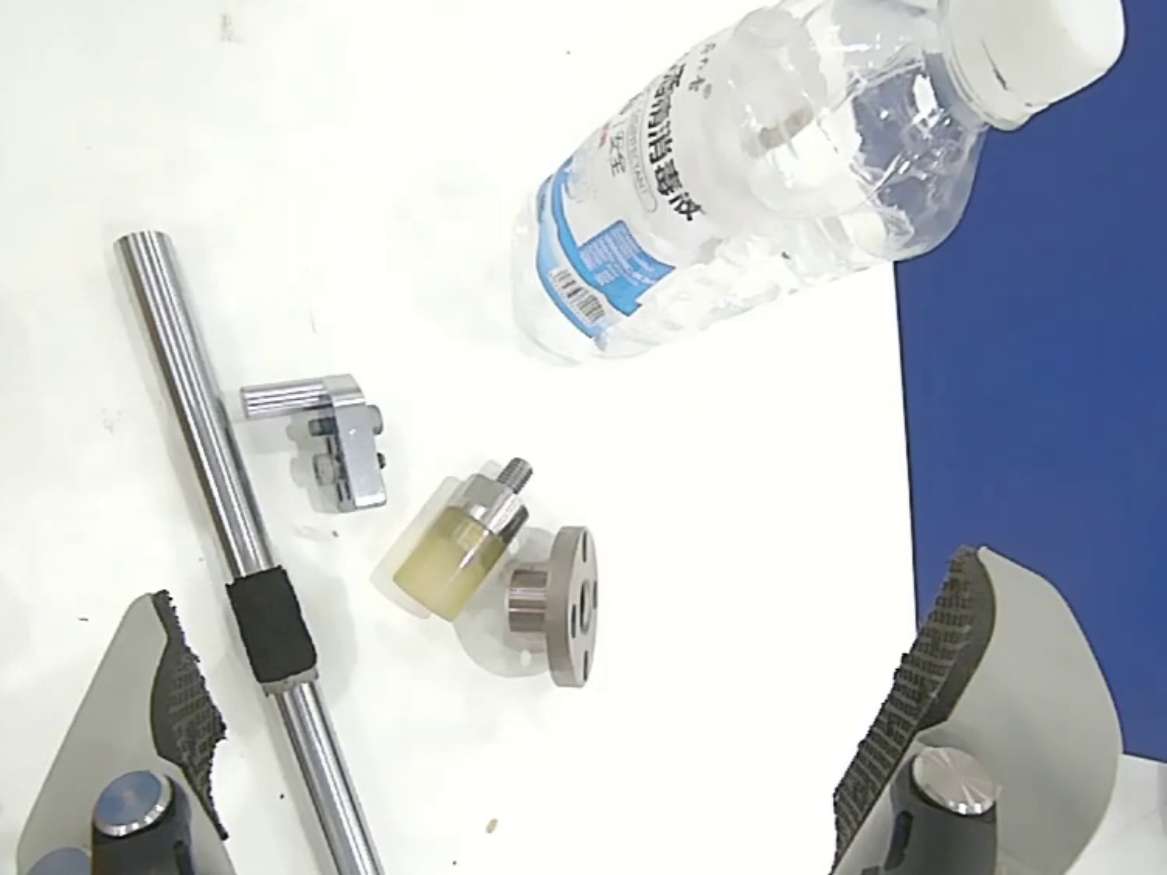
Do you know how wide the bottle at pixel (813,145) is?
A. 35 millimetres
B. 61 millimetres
B
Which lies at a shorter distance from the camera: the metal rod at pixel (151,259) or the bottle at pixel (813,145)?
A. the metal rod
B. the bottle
B
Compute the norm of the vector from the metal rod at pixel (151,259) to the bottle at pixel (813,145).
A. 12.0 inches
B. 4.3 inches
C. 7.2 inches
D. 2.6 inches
C
